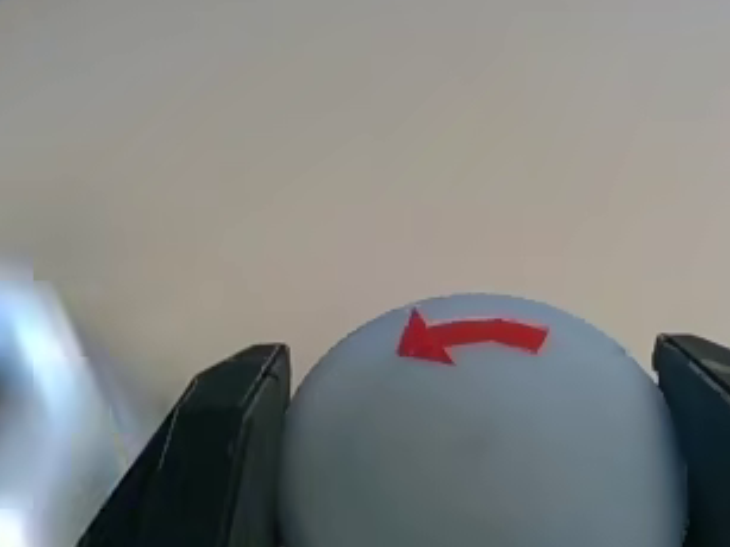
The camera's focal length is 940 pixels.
* **foreground pick, the round grey cap at pixel (479,483) vs the point at (417,86):** The round grey cap at pixel (479,483)
* **line length the round grey cap at pixel (479,483) to the point at (671,265):** 0.326 metres
* **camera distance the point at (671,265) minus the point at (493,426):** 0.296 metres
